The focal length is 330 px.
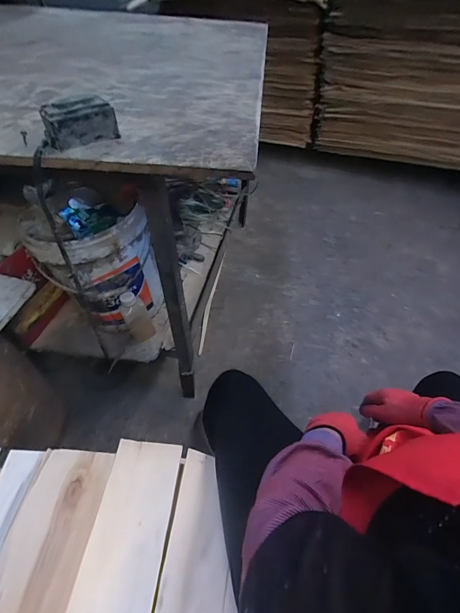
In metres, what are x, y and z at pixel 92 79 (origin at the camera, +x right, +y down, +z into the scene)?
(-0.342, -0.565, 0.830)

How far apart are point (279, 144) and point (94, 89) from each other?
1534 millimetres

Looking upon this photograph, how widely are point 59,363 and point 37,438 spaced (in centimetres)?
27.8

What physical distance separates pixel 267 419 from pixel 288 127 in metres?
1.987

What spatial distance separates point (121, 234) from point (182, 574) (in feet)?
2.243

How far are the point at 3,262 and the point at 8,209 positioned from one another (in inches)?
8.30

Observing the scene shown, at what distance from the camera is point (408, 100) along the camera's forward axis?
159.9cm

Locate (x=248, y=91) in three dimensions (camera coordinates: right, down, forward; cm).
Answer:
(4.7, -54.1, 83.7)

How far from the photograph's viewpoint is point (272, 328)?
1359 mm

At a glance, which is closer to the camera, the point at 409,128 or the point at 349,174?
the point at 409,128

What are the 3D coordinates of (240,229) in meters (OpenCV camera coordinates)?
(0.059, -0.415, 1.799)

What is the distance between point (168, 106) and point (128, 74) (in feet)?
0.768

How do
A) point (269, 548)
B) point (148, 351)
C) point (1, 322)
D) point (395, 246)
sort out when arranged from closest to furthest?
point (269, 548)
point (1, 322)
point (148, 351)
point (395, 246)

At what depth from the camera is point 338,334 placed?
1340mm

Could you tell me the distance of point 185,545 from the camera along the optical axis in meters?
0.469

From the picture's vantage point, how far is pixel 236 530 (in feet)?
1.597

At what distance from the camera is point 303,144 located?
2136mm

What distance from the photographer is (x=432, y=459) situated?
22.9cm

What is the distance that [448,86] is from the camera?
5.010 ft

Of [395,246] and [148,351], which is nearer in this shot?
[148,351]

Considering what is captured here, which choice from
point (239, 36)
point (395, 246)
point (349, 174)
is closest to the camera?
point (239, 36)

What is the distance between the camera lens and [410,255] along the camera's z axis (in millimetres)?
1579

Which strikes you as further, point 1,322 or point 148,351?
point 148,351
